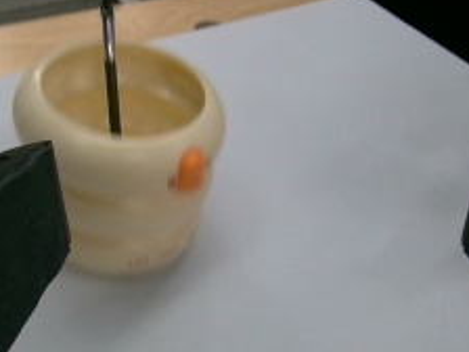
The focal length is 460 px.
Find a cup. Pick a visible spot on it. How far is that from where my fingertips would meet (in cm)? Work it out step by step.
Where the fingertips would meet: at (260, 188), depth ≈ 10.8 cm
Cup: at (122, 181), depth ≈ 20.1 cm
Ahead = object depth - fingertip depth = 20.1 - 10.8 = 9.3 cm
Right of the fingertips ≈ -5.7 cm
Down from the fingertips ≈ -0.7 cm
Distance = √(ahead² + right² + down²) = √(9.3² + (-5.7)² + (-0.7)²) = 10.9 cm
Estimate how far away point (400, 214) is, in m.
0.358
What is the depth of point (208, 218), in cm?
30.9
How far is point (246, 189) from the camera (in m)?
0.336
